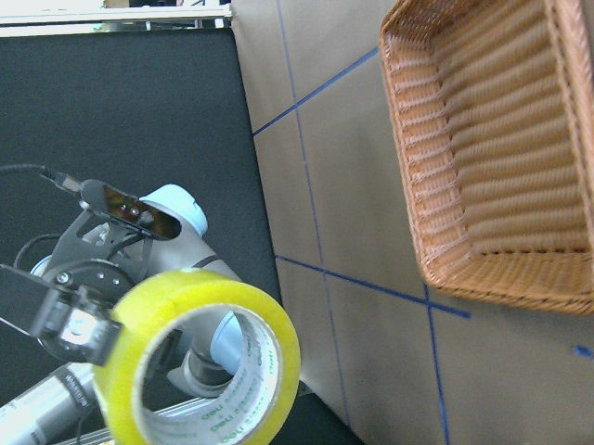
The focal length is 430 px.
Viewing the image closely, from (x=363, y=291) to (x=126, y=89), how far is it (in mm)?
934

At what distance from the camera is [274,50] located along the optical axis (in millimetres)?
1062

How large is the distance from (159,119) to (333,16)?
0.735 metres

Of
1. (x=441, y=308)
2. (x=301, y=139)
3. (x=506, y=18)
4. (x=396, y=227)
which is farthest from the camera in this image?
(x=301, y=139)

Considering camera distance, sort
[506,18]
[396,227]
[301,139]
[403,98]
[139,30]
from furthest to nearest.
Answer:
[139,30] > [301,139] > [396,227] > [403,98] > [506,18]

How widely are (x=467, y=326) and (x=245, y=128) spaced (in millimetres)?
1000

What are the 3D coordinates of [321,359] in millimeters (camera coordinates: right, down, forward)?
(65, 383, 1188)

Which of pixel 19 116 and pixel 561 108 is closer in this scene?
pixel 561 108

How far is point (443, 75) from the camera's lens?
531 mm

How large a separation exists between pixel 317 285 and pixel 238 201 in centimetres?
44.8

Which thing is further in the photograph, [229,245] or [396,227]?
[229,245]

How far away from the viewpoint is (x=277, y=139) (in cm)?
116.5

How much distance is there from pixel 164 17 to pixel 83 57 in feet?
0.856

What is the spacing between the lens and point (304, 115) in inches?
38.04

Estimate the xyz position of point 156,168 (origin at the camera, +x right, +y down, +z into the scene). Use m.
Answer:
(-0.435, -0.163, 1.318)

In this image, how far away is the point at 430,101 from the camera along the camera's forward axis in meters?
0.538

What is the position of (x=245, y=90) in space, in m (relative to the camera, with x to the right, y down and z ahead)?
(-0.167, -0.415, 1.361)

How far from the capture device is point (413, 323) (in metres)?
0.718

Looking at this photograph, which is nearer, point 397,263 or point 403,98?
point 403,98

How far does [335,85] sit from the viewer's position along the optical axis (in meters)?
0.807

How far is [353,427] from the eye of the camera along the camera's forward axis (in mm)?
1067

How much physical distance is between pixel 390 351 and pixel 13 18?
4.186 ft

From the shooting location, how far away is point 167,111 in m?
1.318
